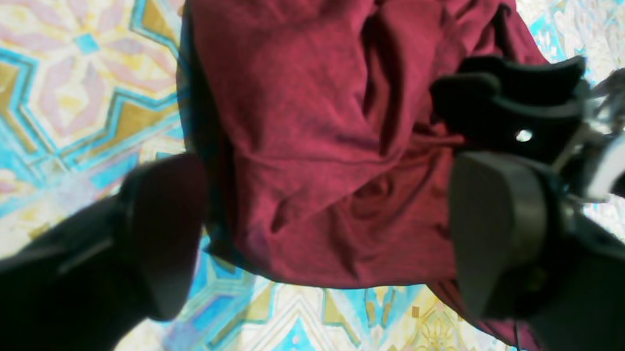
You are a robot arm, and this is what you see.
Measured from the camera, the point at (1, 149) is 0.152 meters away.
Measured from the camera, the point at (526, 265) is 0.069 meters away.
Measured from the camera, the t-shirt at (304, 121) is 0.200 meters away.
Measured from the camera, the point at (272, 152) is 0.191 meters away.
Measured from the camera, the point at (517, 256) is 0.068 meters away.
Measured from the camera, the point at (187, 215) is 0.097 meters away.
